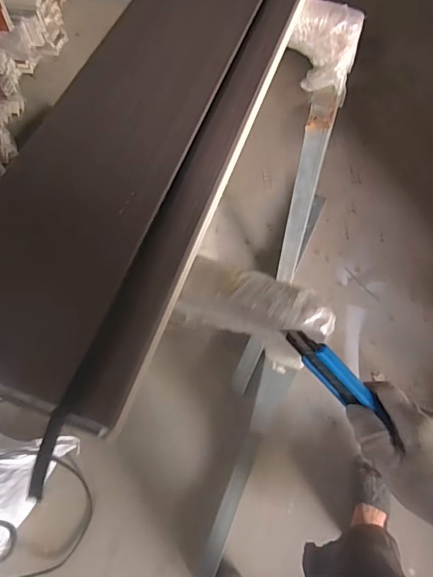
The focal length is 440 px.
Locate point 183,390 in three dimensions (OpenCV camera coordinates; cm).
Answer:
(-10.1, 31.6, 137.8)

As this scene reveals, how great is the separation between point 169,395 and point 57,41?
175.5cm

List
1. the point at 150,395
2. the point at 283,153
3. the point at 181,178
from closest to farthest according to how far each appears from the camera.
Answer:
the point at 181,178 → the point at 150,395 → the point at 283,153

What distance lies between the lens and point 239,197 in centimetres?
170.0

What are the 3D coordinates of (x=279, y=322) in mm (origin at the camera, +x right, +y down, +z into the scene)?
(64, 35, 454)

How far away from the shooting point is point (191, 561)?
1175 mm

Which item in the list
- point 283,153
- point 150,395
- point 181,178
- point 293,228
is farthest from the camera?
point 283,153

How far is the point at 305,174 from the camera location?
99.0 cm

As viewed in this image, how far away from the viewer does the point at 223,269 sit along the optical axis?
0.48 metres

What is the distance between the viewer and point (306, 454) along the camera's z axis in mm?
1269

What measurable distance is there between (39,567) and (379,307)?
1.24m

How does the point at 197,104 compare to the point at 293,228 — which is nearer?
the point at 197,104

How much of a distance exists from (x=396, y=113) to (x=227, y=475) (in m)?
1.49

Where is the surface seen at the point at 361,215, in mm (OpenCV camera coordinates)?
(530, -267, 1622)

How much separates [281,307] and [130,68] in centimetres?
33.3

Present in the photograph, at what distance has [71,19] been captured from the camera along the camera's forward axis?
82.74 inches

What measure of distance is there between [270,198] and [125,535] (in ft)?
4.03

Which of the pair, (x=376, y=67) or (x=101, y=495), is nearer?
(x=101, y=495)

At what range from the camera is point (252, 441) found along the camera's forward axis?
125.8cm

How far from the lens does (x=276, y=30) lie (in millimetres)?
560

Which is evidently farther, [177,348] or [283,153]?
[283,153]

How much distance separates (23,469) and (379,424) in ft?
3.80

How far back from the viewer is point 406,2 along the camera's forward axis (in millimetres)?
1682
